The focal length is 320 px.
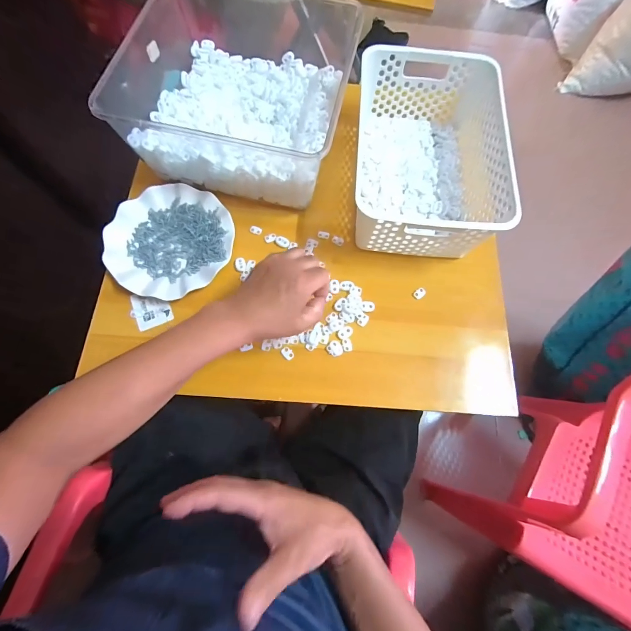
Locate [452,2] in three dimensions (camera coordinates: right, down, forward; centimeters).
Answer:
(66.2, -151.5, 156.3)

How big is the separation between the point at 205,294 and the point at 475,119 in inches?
20.62

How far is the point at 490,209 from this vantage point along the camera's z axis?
45.4cm

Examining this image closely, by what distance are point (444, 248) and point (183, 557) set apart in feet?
1.544

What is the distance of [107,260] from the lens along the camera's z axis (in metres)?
0.460

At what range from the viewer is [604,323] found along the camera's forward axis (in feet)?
1.994

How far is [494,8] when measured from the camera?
4.930ft

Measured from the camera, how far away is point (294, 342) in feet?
1.495

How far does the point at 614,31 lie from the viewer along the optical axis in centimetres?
117.4

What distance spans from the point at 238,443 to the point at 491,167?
0.536 m

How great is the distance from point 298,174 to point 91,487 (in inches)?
19.24

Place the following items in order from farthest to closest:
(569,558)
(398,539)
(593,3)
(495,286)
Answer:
1. (593,3)
2. (569,558)
3. (495,286)
4. (398,539)

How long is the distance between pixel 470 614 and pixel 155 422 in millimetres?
749

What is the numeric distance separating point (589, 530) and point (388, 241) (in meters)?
0.633

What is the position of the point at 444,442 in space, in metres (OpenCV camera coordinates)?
(0.355, 0.350, 0.889)

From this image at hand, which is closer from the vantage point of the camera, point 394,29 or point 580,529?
point 580,529

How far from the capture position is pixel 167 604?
0.232m

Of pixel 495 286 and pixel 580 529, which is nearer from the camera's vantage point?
pixel 495 286

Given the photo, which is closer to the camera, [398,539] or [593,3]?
[398,539]

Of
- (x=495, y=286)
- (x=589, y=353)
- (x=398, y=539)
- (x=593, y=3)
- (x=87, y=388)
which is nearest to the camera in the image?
(x=87, y=388)

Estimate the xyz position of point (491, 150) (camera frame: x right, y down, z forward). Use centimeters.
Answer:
(25.9, -24.2, 47.4)

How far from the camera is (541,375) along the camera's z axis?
82.7 cm

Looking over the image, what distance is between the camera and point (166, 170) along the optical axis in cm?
49.1
